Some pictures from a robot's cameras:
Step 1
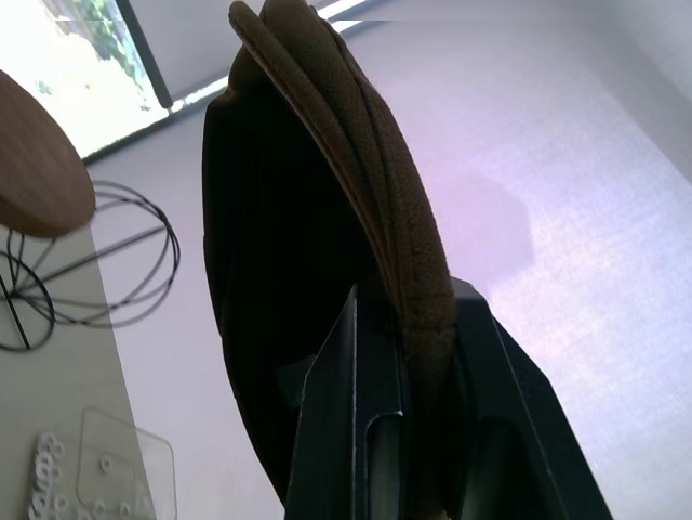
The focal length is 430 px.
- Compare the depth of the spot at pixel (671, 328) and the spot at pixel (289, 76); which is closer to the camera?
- the spot at pixel (289, 76)
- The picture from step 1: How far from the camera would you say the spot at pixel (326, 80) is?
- 7.6 centimetres
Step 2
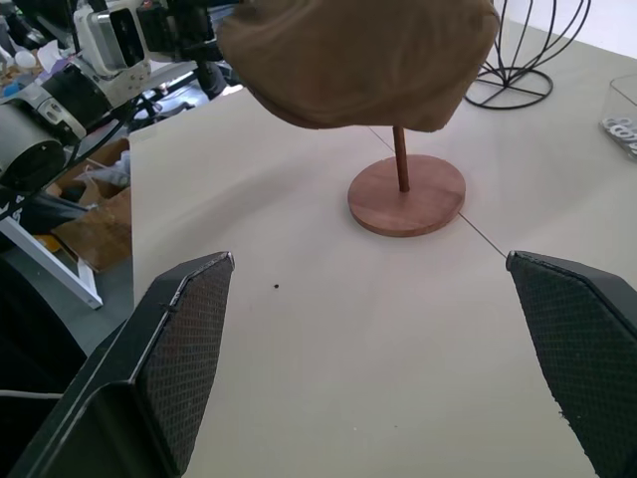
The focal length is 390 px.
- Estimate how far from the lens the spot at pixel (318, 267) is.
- 44.3 centimetres
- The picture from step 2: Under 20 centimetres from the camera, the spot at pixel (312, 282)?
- no
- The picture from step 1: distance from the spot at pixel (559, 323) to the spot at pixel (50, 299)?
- 70.5 centimetres
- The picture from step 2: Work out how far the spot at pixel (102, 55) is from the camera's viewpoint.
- 34.9 centimetres
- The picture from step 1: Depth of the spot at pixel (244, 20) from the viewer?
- 8.6 centimetres
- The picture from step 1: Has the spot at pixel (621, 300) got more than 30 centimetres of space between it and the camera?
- yes
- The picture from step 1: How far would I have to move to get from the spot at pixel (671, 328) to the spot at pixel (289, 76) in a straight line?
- 68.6 centimetres
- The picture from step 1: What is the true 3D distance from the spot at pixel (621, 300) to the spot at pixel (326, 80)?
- 64.6 centimetres
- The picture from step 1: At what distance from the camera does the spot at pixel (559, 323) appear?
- 59.0 centimetres
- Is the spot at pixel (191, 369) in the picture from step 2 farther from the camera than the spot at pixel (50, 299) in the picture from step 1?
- no
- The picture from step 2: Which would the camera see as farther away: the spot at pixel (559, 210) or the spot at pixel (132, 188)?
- the spot at pixel (132, 188)
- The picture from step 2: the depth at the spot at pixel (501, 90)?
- 60.9 centimetres
